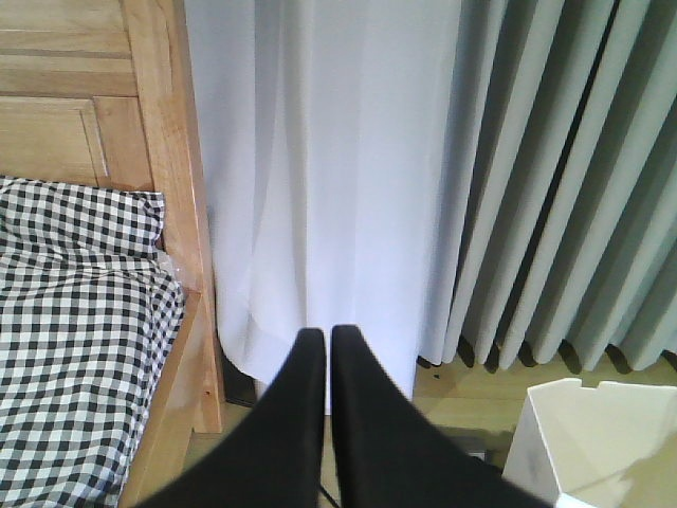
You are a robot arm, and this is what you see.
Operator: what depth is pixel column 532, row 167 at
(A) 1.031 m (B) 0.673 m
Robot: (A) 1.031 m
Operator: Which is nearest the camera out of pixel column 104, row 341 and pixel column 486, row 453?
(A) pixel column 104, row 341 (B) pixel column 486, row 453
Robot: (A) pixel column 104, row 341
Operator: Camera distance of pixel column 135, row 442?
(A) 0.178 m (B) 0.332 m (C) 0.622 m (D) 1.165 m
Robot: (C) 0.622 m
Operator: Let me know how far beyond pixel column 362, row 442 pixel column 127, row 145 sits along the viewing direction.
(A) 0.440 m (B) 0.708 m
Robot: (B) 0.708 m
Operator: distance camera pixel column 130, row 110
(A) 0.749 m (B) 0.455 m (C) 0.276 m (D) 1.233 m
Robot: (A) 0.749 m
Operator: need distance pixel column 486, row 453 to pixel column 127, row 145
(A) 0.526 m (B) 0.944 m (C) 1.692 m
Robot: (B) 0.944 m
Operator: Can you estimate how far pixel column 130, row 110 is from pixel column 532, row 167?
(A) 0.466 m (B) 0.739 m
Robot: (B) 0.739 m
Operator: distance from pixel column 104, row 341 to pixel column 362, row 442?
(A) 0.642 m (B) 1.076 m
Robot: (A) 0.642 m
